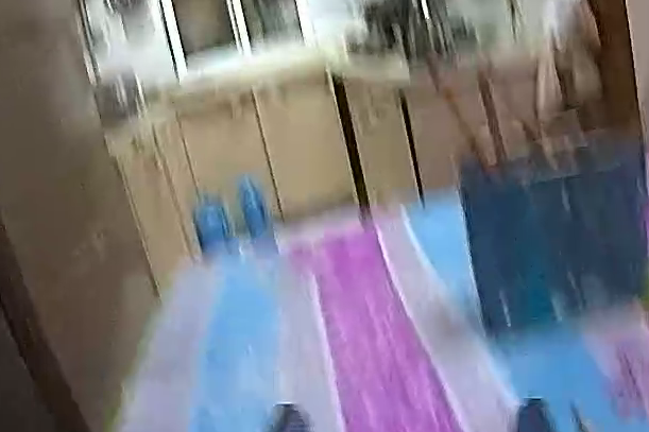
Q1. Is the blue utensil holder at (553, 237) narrower than a width of 200 mm? True or false?
A1. true

Q2. which direction does the blue utensil holder at (553, 237) have to move sideways to be centered in the pic?
A2. left

